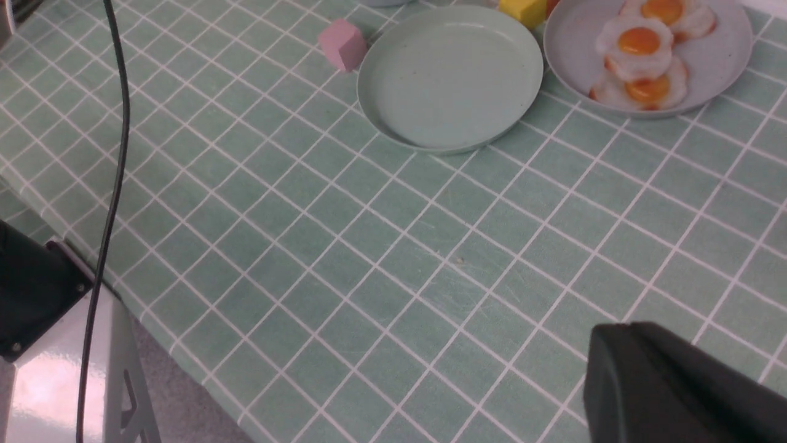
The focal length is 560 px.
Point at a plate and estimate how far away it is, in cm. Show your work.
Position in the image: (452, 68)
Edge pixels: (370, 122), (532, 36)
Apparent size = √((532 − 370)² + (122 − 36)²) = 183 px
Actual size ≈ 18.4 cm
Depth = focal length × actual size ÷ apparent size = 560 × 18.4 ÷ 183 = 56.3 cm
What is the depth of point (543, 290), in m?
0.46
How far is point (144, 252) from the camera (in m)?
0.55
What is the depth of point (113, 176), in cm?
60.8
